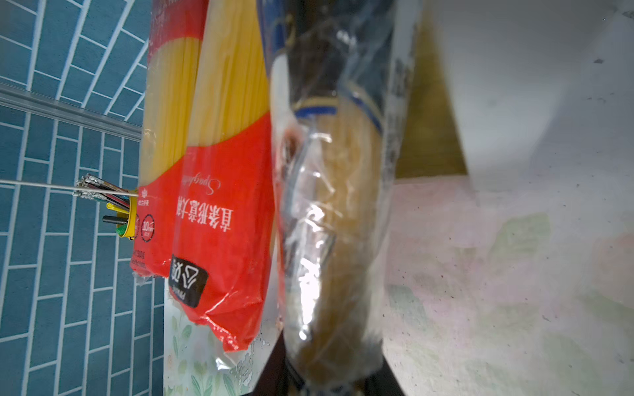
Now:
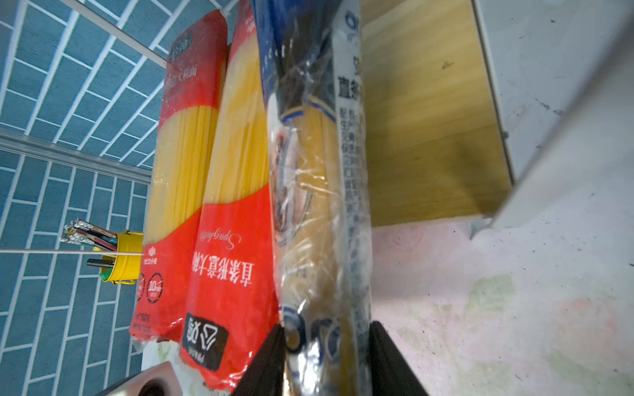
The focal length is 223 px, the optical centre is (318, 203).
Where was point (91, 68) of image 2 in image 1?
[81, 6]
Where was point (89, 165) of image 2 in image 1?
[95, 124]
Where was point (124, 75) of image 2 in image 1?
[117, 15]
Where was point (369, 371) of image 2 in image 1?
moved
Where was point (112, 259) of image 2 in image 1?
[126, 216]
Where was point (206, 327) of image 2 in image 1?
moved
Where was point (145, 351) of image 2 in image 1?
[166, 303]
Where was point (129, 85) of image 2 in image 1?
[123, 27]
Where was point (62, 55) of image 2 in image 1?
out of view
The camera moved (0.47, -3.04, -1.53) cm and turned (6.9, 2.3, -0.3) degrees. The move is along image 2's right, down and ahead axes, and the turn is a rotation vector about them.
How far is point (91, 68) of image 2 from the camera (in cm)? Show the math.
Same point in image 1: (81, 6)
Lens distortion: small, but non-square pixels can throw off triangulation
Depth by eye ~ 38.0 cm
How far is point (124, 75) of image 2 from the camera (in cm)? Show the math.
Same point in image 1: (117, 15)
Lens distortion: small, but non-square pixels can throw off triangulation
Depth by eye ~ 39.9 cm
